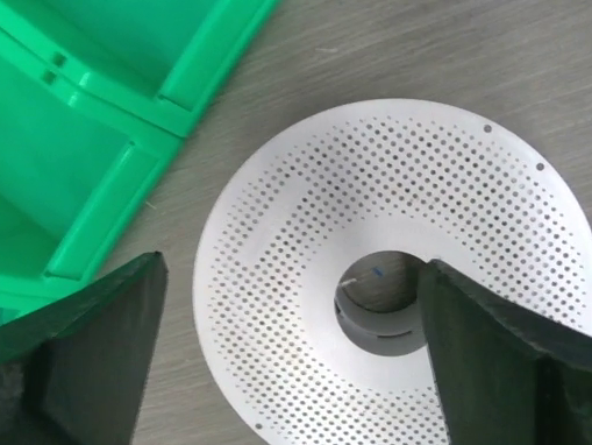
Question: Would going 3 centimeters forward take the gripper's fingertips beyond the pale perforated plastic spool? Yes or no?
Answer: no

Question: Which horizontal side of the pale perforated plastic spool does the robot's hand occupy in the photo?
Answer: left

